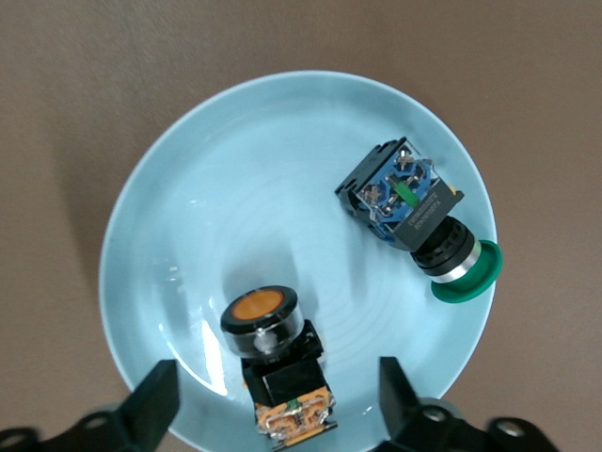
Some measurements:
what is distance between the green cap at [470, 276] and the spot at [250, 353]
(1) 1086 mm
(2) 502 mm
(3) 107 mm
(4) 232 mm
(3) 107 mm
Estimate the real-world distance between the orange switch at [277, 362] and the spot at [208, 362].
(1) 10 mm
(2) 40 mm
(3) 5 mm
(4) 21 mm
(2) 40 mm
Range to the spot at [242, 80]?
(1) 310 mm
(2) 162 mm
(2) 162 mm
Which is more close to camera, the green cap at [470, 276] or the spot at [539, 290]?
(1) the spot at [539, 290]
(2) the green cap at [470, 276]
(2) the green cap at [470, 276]
Compute the depth of the orange switch at [277, 362] in camera coordinates.
(1) 158 mm
(2) 79 mm
(3) 39 mm
(4) 20 mm
(1) 158 mm
The spot at [250, 353] vs the spot at [208, 362], which is nearer the lens?
(1) the spot at [208, 362]
(2) the spot at [250, 353]
(2) the spot at [250, 353]
